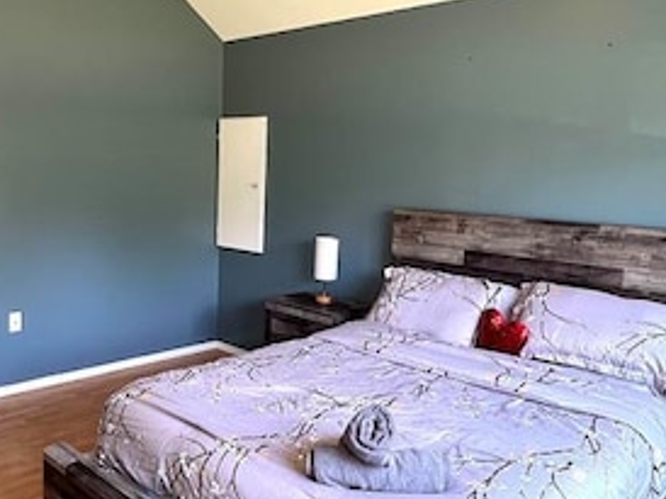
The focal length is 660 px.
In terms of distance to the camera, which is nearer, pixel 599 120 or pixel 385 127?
pixel 599 120

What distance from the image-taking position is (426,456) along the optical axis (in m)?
1.77

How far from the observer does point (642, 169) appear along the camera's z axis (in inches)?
125

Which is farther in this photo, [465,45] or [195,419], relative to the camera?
[465,45]

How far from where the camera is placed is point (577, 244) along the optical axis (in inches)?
130

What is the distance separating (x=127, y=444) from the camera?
6.81ft

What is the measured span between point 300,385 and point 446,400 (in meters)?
0.51

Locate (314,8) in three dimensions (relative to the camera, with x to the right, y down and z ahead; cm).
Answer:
(-15, -152, 410)

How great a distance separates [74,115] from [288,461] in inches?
117

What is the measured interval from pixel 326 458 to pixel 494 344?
1.52 meters

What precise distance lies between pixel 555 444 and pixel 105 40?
11.4 ft

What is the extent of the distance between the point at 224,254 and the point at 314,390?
8.86 feet

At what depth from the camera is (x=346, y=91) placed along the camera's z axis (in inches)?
164

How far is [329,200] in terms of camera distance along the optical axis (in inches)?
170

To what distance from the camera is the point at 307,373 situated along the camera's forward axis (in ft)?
8.46

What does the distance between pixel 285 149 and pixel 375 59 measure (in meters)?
0.89

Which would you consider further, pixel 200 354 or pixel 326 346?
pixel 200 354

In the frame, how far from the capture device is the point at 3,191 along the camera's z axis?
364cm

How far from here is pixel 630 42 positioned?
3.16m

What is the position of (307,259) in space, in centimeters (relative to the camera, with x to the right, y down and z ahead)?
(-21, 6, 445)

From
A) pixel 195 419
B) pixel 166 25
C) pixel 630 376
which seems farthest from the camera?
pixel 166 25

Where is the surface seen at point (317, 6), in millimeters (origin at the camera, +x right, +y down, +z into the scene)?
(-130, -1529, 4078)

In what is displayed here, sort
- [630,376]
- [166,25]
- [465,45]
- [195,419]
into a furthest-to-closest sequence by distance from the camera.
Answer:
[166,25] → [465,45] → [630,376] → [195,419]
